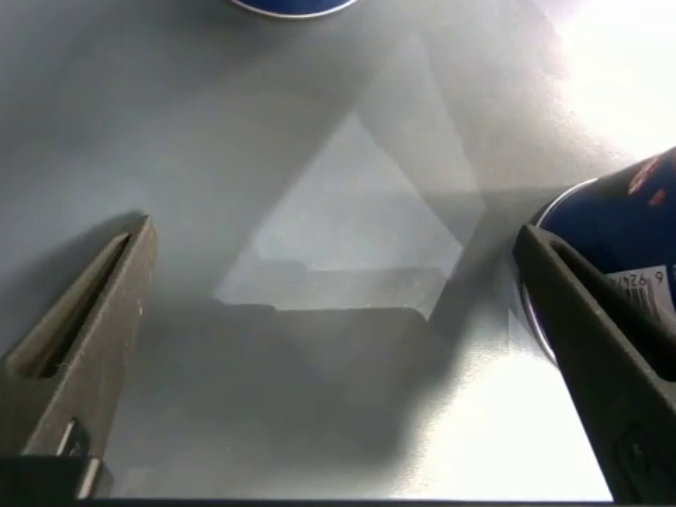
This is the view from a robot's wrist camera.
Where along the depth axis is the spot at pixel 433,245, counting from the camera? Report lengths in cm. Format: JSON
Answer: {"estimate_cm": 13.7}
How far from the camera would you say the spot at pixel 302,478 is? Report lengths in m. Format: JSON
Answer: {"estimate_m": 0.120}
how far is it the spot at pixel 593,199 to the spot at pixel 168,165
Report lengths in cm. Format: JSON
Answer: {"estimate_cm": 11.3}
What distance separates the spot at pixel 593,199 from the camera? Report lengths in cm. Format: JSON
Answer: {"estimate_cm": 12.1}
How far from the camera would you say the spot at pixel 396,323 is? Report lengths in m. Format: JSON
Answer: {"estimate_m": 0.132}
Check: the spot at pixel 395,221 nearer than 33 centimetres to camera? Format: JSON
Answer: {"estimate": true}
